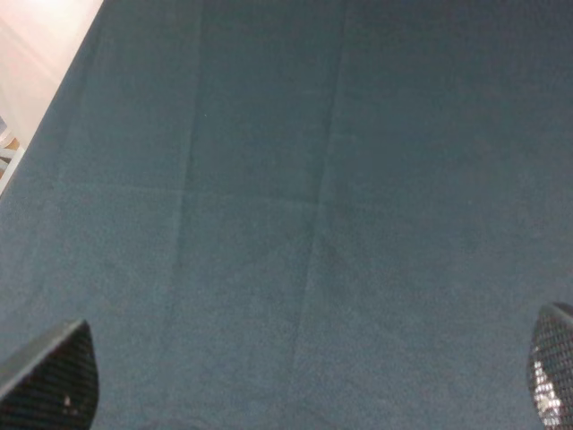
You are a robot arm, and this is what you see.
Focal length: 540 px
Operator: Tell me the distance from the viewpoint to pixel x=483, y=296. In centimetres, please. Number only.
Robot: 37.1
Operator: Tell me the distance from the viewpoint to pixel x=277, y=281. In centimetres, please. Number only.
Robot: 37.5
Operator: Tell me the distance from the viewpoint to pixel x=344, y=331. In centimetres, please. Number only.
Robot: 35.8
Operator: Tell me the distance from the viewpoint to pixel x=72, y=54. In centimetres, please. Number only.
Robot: 54.6
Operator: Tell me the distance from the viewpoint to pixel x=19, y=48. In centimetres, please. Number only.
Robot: 55.8
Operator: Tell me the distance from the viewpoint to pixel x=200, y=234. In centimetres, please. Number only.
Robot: 39.2
